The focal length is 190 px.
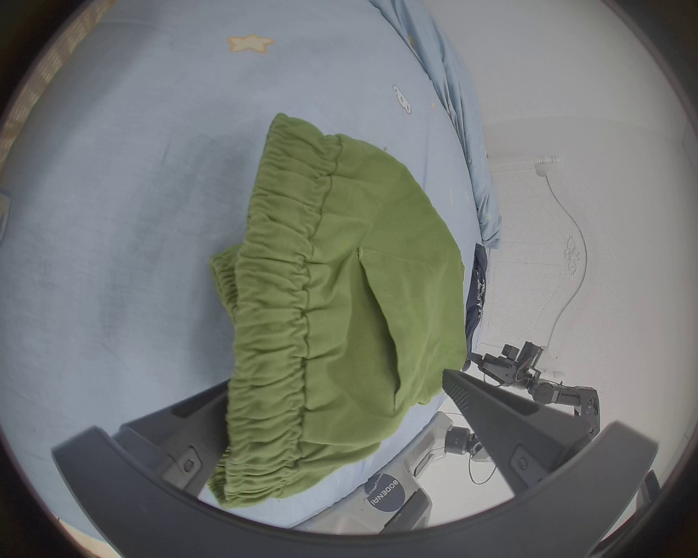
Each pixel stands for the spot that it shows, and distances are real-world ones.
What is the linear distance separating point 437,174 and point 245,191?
355 millimetres

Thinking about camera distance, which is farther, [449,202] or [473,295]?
[473,295]

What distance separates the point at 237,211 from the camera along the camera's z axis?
9.6 centimetres

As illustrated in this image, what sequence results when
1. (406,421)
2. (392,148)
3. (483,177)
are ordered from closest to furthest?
(392,148)
(406,421)
(483,177)

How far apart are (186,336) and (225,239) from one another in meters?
0.058

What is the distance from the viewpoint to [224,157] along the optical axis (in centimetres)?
8.4

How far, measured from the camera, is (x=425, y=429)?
39.8 centimetres

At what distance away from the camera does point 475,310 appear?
560 millimetres

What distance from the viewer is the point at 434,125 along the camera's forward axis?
0.314m

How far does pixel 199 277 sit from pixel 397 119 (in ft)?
0.961

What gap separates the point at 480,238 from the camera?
2.447ft

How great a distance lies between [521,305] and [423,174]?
116.0 centimetres

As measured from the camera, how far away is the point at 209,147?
0.251 ft

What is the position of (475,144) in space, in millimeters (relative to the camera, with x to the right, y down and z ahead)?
(407, -437, 455)

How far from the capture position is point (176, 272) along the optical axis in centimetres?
7.5

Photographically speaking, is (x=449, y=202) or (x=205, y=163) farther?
(x=449, y=202)

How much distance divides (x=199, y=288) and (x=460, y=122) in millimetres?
713

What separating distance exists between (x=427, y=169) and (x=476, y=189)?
0.483m

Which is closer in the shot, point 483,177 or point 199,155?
point 199,155

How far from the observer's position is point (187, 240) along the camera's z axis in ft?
0.254

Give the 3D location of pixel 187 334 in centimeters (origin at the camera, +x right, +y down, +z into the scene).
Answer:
(-8.7, 3.0, 8.0)

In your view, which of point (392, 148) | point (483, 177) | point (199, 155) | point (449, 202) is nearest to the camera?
point (199, 155)

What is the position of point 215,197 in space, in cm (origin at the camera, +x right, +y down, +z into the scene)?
(-7.3, -4.5, 8.5)
